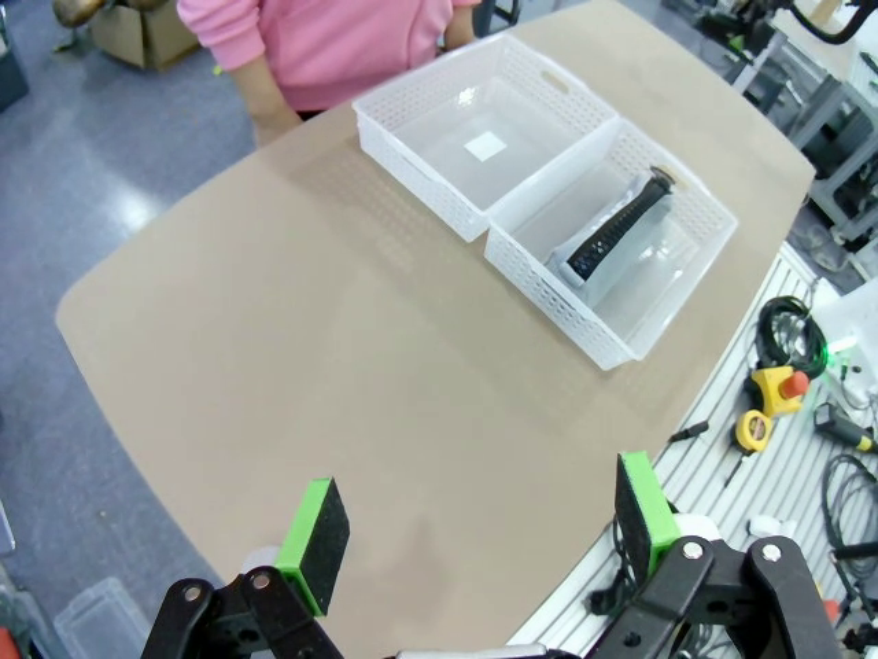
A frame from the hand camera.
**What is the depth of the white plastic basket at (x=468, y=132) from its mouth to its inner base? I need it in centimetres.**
7.2

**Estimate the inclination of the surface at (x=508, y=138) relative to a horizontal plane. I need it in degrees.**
0

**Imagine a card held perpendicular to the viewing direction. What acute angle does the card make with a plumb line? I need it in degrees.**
66

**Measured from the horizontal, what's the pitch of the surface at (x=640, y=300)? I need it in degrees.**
1

